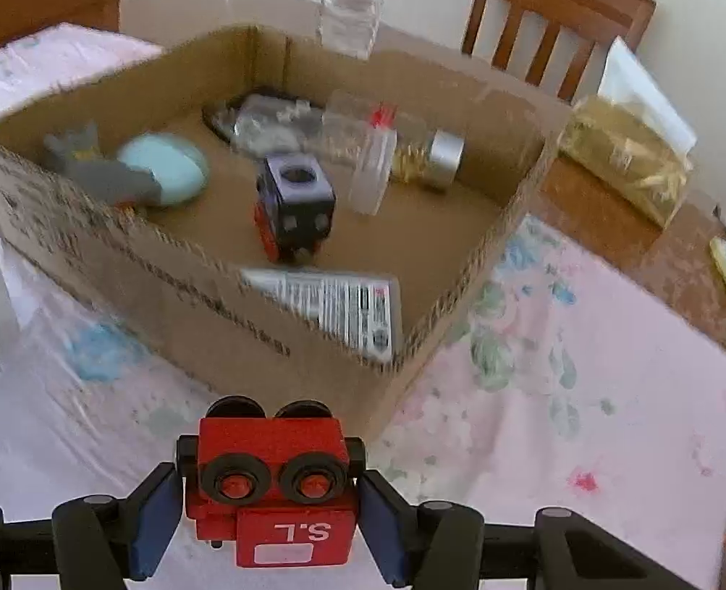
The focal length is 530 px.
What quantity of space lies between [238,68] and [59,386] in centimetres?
28.9

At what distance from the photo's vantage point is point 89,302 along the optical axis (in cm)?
24.4

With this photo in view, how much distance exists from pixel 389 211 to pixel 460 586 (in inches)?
11.21

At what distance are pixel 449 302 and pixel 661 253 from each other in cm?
32.1

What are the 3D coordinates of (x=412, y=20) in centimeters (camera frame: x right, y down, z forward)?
(14.8, -68.8, 123.1)

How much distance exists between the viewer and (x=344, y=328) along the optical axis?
0.24 meters

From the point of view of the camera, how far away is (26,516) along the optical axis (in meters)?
0.17

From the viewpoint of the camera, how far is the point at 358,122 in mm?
327

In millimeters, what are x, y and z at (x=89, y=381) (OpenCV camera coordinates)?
(-125, 38, 222)

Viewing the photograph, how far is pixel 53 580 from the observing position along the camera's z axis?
159 millimetres

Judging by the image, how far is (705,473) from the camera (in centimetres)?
26.6

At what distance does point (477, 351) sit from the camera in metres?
0.29

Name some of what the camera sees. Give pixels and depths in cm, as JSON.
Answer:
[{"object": "red wooden toy train block", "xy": [281, 494], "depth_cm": 11.9}]

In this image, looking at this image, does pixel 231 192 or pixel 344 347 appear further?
pixel 231 192

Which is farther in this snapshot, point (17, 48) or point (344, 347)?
point (17, 48)

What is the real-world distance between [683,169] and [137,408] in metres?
0.47

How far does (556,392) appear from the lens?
281mm
